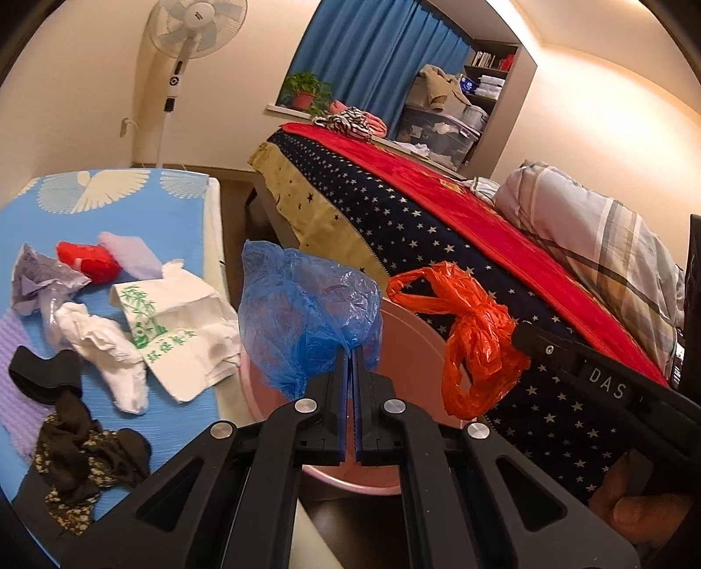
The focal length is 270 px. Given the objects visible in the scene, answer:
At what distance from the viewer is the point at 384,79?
6.174 feet

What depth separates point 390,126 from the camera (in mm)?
2222

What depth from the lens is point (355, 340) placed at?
12.5 cm

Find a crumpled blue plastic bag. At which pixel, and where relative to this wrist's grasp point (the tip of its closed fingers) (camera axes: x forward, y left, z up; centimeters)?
[306,315], offset (0.0, 2.1, 2.0)

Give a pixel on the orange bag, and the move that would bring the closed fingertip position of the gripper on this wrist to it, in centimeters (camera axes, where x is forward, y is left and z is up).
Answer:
[473,337], offset (3.2, -8.1, 0.1)

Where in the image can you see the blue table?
(88, 192)

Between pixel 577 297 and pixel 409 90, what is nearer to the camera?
pixel 577 297

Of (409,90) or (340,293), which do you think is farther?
(409,90)

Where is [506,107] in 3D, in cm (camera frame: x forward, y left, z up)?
(184.6, -149.2, 171.1)

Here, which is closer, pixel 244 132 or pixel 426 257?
pixel 426 257

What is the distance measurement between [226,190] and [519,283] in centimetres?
143.5

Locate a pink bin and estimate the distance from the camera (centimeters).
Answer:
(407, 332), 34.8 centimeters

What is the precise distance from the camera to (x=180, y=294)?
18.7 cm

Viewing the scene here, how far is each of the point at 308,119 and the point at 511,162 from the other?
2.068 meters

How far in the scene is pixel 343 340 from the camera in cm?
12.4

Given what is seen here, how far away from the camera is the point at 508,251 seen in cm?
30.8

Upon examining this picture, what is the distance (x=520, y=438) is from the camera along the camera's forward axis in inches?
8.56

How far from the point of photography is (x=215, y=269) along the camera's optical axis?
0.857 feet

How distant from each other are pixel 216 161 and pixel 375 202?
51.97 inches

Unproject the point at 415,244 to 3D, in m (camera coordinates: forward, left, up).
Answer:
(0.356, -0.087, 0.057)

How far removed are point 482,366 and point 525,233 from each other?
67.2 centimetres
